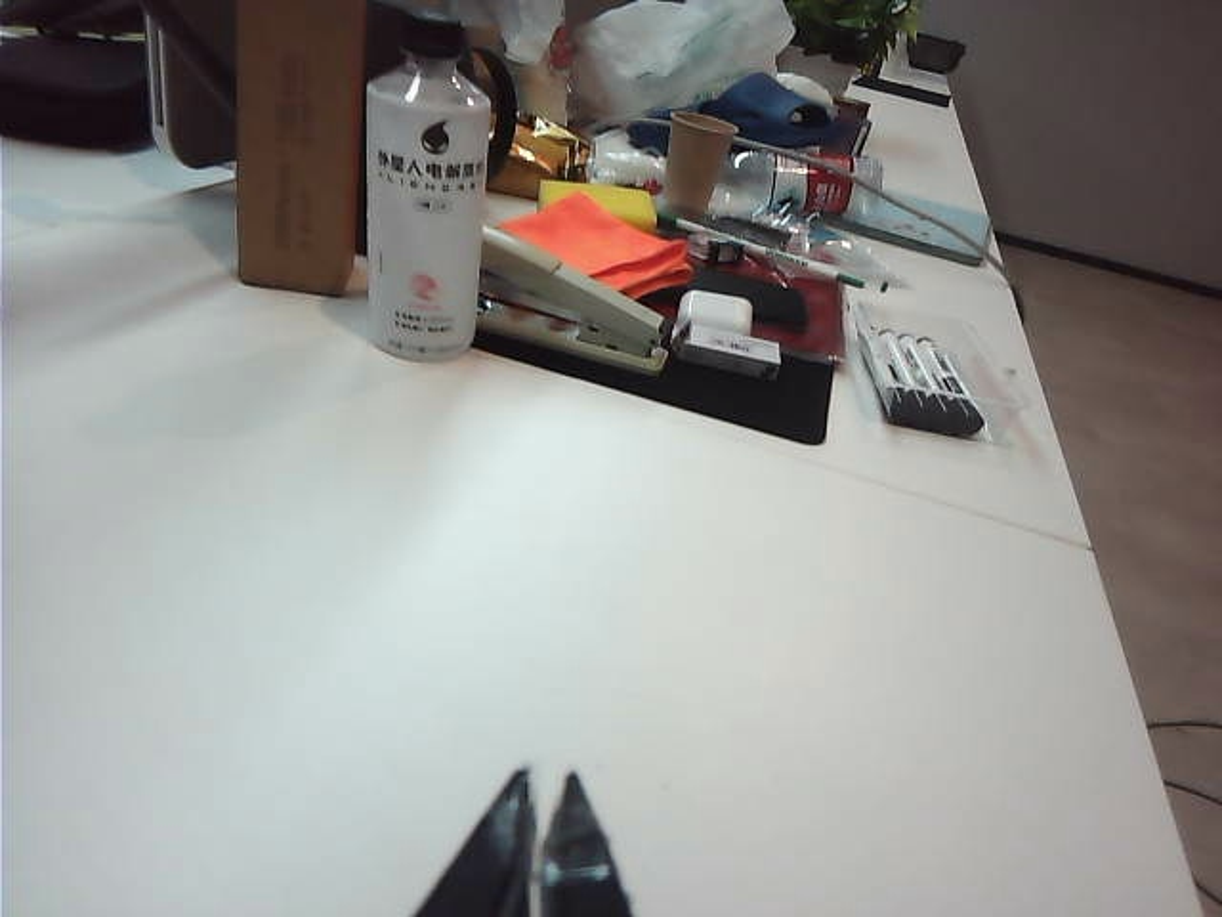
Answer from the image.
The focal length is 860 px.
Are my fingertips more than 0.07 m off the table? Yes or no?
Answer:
Yes
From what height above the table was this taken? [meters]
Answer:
It's 0.245 m up.
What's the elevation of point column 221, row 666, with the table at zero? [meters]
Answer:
Its height is 0.000 m.
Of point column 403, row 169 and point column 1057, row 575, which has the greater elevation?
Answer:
It's point column 403, row 169.
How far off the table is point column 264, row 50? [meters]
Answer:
Its height is 0.146 m.
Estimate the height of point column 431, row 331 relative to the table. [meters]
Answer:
Its height is 0.021 m.
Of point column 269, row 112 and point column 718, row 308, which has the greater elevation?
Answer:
It's point column 269, row 112.
